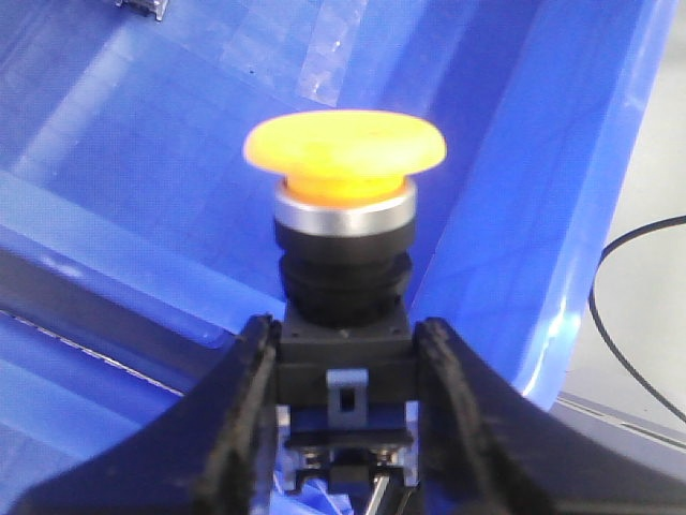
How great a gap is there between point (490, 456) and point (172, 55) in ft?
1.131

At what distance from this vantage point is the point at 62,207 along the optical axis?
0.167 meters

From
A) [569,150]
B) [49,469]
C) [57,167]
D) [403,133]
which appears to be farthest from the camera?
[57,167]

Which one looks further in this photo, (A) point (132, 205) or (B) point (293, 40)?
(B) point (293, 40)

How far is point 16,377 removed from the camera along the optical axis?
0.157 metres

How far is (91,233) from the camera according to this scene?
166mm

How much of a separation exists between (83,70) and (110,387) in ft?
0.789

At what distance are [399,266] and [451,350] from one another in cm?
2.2

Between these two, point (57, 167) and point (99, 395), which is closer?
point (99, 395)

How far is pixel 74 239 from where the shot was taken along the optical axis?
165mm

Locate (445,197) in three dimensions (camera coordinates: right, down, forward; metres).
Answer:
(0.070, -0.026, 0.362)

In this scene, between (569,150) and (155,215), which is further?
(155,215)

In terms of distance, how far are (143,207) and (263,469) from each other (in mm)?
291

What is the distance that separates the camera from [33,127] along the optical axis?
0.323m

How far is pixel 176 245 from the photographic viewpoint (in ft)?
1.060

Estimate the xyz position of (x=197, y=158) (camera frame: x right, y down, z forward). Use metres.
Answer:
(-0.093, -0.049, 0.336)

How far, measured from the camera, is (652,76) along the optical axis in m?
0.223

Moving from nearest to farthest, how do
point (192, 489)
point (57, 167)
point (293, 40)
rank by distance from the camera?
1. point (192, 489)
2. point (57, 167)
3. point (293, 40)

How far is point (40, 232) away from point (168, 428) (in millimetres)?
117

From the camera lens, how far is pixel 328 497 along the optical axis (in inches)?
2.08

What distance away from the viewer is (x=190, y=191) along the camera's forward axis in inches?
13.03

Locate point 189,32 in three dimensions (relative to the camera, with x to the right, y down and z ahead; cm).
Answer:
(-10.3, -13.5, 35.4)
